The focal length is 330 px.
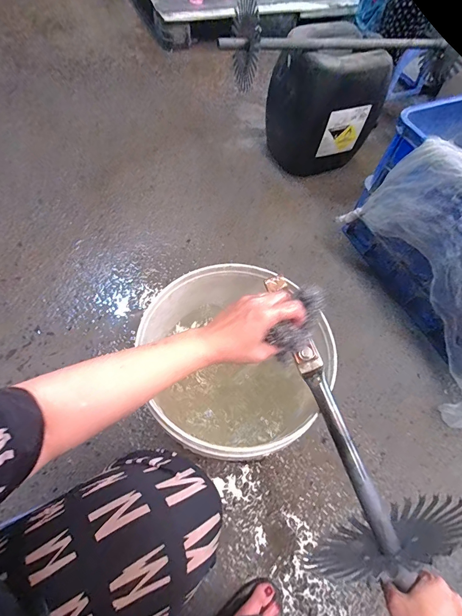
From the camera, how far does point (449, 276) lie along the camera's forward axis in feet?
2.58

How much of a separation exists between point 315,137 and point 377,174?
309mm

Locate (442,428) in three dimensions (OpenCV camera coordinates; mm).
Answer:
(523, 300, 818)

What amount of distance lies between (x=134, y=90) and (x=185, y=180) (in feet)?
2.44

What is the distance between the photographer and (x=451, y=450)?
799 millimetres

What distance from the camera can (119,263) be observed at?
0.98 metres

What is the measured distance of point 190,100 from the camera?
1.55 m

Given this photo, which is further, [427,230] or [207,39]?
[207,39]

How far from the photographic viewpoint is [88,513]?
11.33 inches

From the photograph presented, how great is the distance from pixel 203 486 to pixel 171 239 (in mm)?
866

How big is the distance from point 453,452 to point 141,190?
1.20 meters

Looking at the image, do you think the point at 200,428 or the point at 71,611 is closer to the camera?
the point at 71,611

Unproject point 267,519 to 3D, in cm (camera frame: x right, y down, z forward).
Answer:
(7.6, 44.1, 69.0)

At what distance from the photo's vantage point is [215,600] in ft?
2.02

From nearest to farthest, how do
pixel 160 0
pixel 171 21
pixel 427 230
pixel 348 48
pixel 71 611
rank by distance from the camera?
pixel 71 611, pixel 427 230, pixel 348 48, pixel 171 21, pixel 160 0

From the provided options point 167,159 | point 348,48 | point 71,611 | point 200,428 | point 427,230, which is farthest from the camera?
point 167,159

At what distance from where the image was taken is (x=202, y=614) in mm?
601

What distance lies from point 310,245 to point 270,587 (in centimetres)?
88.8

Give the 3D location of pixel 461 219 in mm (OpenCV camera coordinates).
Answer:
(499, -191, 715)

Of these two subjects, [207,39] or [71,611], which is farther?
[207,39]

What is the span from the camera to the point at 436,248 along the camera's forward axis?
805 mm

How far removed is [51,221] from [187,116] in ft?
2.62

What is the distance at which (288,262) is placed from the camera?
104.8 centimetres
